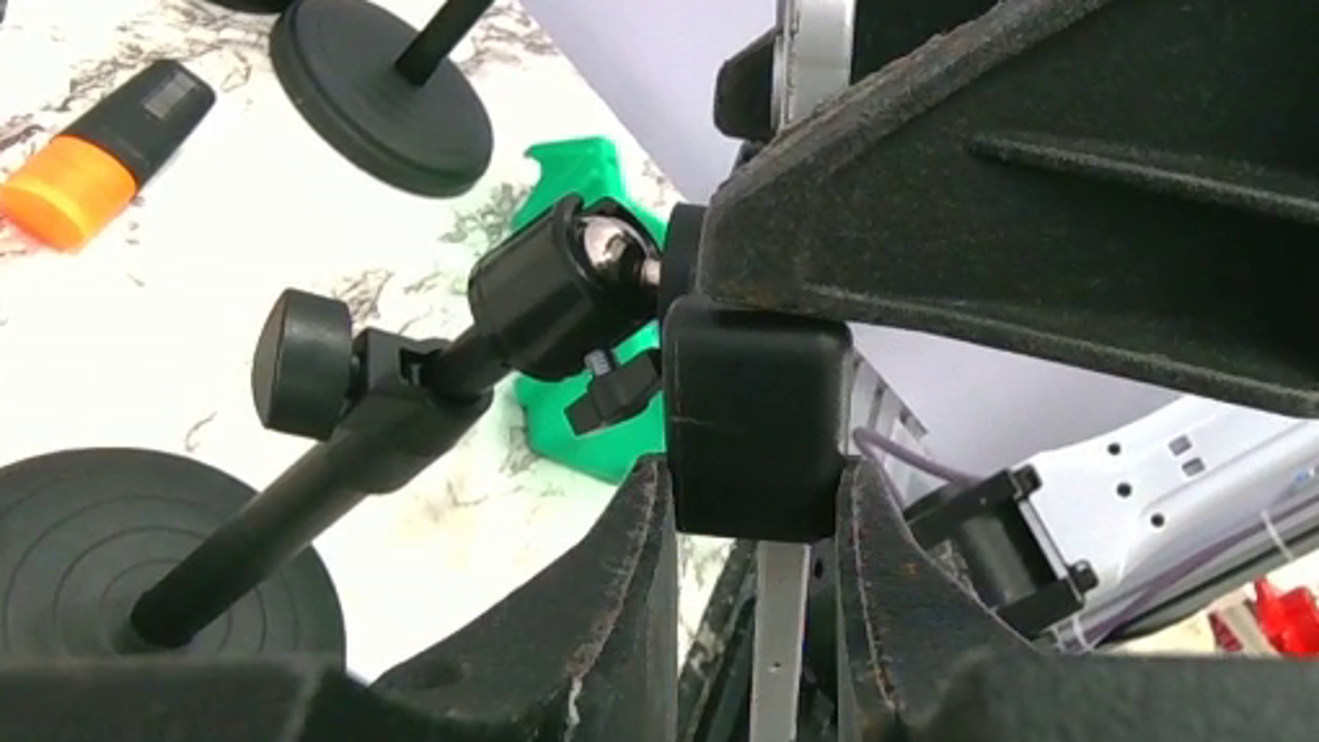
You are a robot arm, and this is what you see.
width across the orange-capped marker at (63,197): 3 centimetres
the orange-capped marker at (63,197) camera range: 31 centimetres
